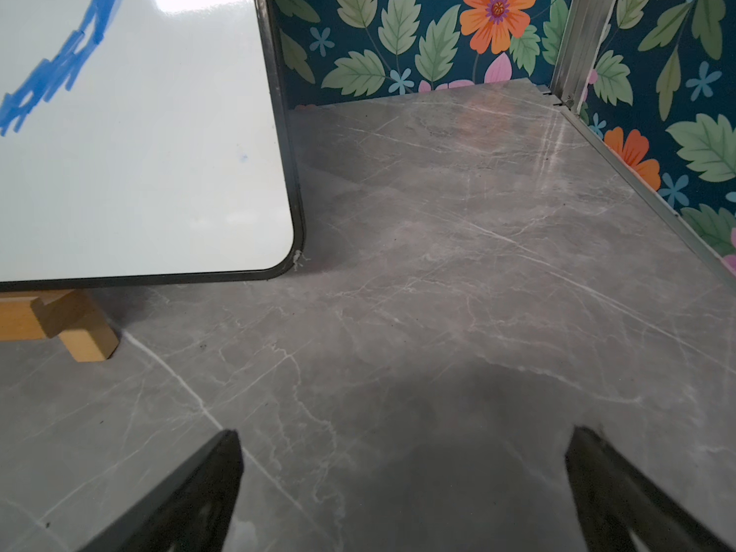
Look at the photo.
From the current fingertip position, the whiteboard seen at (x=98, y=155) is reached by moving 0.138 m to the left, 0.059 m up and 0.093 m forward.
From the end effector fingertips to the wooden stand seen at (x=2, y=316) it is 0.201 m.
